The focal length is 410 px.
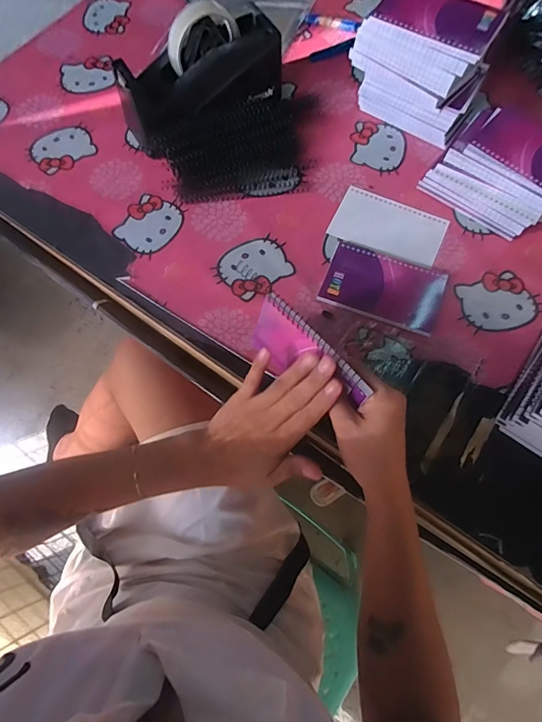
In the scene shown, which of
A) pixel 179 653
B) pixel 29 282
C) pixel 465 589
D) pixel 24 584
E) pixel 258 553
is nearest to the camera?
pixel 179 653

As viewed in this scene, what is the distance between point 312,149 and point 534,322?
0.345 m

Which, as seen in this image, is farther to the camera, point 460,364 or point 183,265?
point 183,265

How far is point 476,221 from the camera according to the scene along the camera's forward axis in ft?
1.644

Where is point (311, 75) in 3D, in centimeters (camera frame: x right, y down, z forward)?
(5.9, -41.3, 59.2)

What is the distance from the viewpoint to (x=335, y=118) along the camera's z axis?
560 mm

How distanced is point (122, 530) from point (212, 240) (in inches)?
15.39

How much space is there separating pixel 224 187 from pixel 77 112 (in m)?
0.256

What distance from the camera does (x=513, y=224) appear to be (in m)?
0.481

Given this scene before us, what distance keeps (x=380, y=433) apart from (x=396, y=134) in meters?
0.426

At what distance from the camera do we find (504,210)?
48.1 centimetres

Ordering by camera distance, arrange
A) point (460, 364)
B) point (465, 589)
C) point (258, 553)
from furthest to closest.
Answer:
point (465, 589)
point (258, 553)
point (460, 364)

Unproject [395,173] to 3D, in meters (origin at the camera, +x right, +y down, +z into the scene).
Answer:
(0.161, -0.243, 0.531)

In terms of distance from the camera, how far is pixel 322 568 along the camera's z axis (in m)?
0.654

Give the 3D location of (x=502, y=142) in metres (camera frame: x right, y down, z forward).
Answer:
(0.270, -0.255, 0.479)

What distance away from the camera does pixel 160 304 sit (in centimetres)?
46.9

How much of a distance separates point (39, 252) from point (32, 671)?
17.61 inches

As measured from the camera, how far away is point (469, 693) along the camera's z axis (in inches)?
44.38

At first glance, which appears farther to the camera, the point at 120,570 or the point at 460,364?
the point at 120,570

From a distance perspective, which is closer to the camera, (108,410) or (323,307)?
(323,307)

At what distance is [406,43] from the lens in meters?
0.463

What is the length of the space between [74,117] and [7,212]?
17.0 cm

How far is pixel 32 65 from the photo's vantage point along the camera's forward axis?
601 millimetres
